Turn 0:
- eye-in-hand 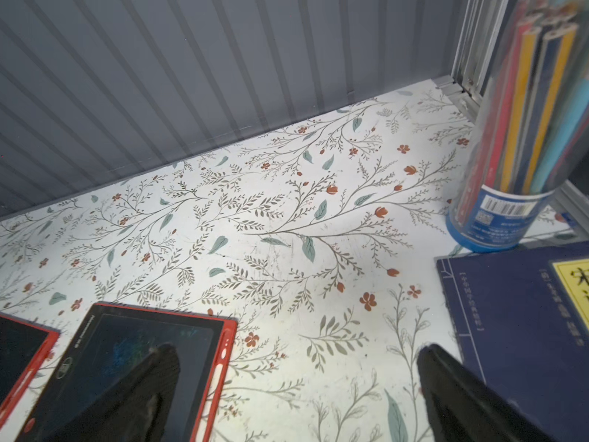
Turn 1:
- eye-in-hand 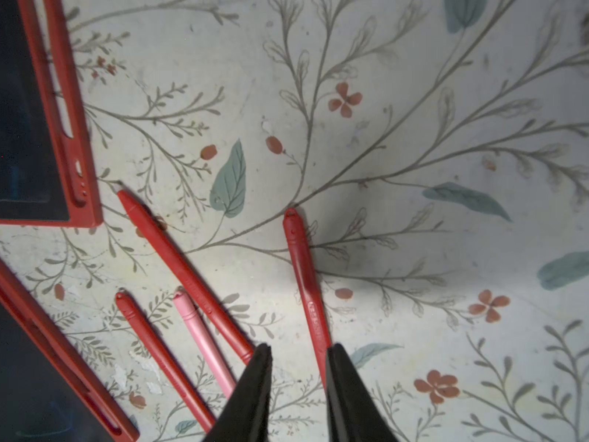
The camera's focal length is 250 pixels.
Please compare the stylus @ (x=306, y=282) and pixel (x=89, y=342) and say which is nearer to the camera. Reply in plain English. Of the stylus @ (x=306, y=282) and pixel (x=89, y=342), the camera is closer to the stylus @ (x=306, y=282).
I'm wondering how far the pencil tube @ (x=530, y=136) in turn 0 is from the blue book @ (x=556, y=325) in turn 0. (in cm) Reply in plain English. Straight-line distance, the blue book @ (x=556, y=325) in turn 0 to the pencil tube @ (x=530, y=136) in turn 0: 14.2 cm.
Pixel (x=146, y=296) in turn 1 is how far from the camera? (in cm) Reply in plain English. The camera depth at pixel (x=146, y=296) in turn 1 is 14.1 cm.
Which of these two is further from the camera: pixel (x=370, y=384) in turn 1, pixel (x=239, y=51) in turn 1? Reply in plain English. Given pixel (x=370, y=384) in turn 1 and pixel (x=239, y=51) in turn 1, the farther one from the lens is pixel (x=370, y=384) in turn 1.
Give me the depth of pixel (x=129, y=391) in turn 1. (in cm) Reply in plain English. The camera depth at pixel (x=129, y=391) in turn 1 is 16.4 cm.
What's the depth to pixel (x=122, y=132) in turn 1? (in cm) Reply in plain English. Looking through the camera, pixel (x=122, y=132) in turn 1 is about 11.8 cm away.
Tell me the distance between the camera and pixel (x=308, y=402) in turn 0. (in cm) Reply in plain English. The photo places pixel (x=308, y=402) in turn 0 at a depth of 22.1 cm.
